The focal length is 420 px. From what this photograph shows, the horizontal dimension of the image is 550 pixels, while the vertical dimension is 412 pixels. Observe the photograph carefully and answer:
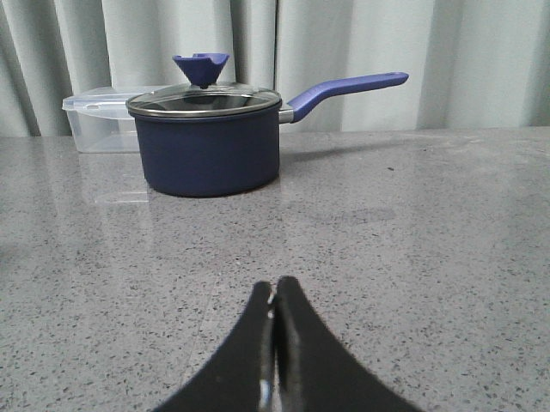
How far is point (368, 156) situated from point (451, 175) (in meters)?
0.113

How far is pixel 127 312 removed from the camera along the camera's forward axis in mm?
268

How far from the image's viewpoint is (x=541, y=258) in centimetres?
31.0

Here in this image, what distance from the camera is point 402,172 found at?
1.626 feet

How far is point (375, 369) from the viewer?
0.715 ft

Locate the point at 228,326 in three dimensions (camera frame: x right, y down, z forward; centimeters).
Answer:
(-2.6, 7.8, 25.2)

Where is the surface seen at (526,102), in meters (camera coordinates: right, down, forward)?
(0.389, -0.143, 0.655)

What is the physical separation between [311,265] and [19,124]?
637 millimetres

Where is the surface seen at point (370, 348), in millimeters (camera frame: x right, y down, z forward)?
(54, 83, 232)

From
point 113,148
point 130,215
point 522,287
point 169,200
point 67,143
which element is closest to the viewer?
point 522,287

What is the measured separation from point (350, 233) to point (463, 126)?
17.09 inches

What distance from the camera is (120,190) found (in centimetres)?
46.7

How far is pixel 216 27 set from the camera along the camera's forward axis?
64.5 centimetres

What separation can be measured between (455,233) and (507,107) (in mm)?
413

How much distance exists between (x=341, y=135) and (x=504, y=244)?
1.206 ft

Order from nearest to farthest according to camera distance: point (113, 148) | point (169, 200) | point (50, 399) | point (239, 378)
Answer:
point (239, 378)
point (50, 399)
point (169, 200)
point (113, 148)

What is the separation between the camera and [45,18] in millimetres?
679

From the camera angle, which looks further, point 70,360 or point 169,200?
point 169,200

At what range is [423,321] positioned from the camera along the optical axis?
0.250 m

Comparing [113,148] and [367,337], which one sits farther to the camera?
[113,148]

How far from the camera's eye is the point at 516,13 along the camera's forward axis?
0.611 metres

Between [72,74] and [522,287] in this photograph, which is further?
[72,74]

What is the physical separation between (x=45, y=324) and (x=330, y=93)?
380mm
